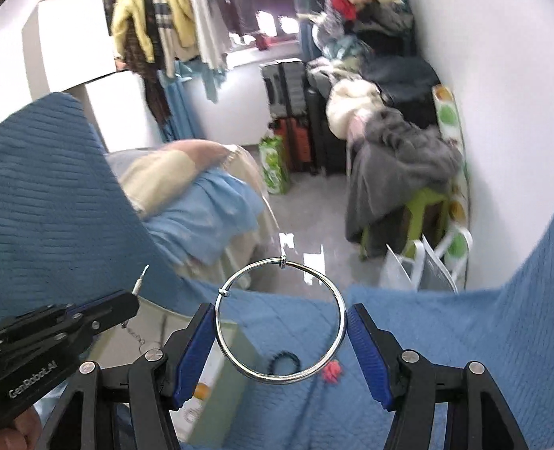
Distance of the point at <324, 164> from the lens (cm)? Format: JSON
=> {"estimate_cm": 160.6}
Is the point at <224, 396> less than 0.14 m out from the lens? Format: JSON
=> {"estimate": false}
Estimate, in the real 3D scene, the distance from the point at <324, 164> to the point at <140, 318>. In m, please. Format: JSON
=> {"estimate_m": 1.467}
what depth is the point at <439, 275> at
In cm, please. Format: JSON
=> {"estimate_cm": 57.5}
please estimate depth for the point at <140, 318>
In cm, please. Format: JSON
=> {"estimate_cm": 39.5}
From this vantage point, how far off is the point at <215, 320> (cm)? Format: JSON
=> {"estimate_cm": 10.7}
